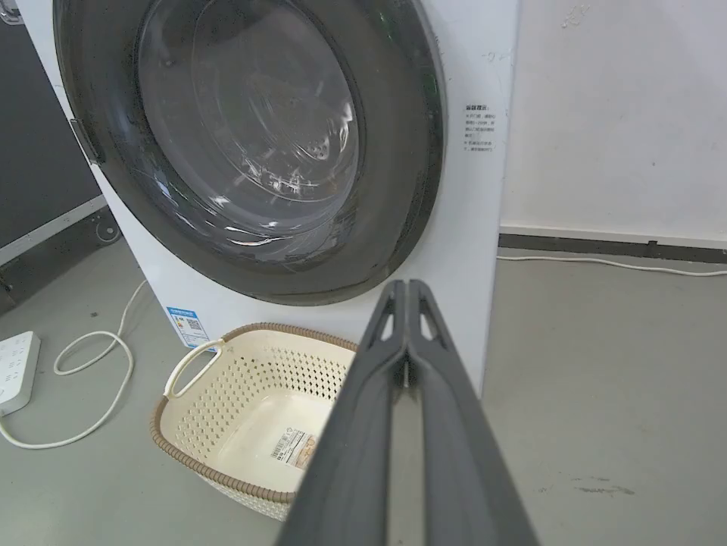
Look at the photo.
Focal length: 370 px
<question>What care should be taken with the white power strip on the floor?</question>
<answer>Keep it away from water.</answer>
<question>What distance separates the surface at (529, 483) from the camera?</question>
<answer>52.3 centimeters</answer>
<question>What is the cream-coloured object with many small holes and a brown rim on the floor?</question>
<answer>It is a plastic laundry basket.</answer>
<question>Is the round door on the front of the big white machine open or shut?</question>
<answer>The round door is shut.</answer>
